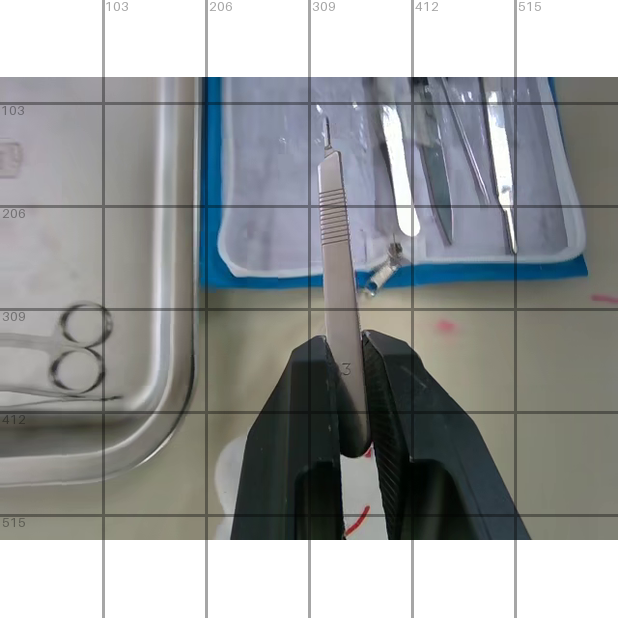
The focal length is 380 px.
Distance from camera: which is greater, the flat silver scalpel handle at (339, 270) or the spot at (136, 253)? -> the spot at (136, 253)
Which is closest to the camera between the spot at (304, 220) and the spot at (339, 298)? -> the spot at (339, 298)
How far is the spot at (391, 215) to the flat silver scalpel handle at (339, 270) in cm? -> 8.4 cm
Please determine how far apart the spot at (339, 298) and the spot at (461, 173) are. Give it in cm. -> 11.8 cm
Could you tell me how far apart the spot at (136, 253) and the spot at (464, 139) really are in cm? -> 16.8 cm
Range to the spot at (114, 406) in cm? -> 16.8 cm
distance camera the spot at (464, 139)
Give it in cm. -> 18.0 cm
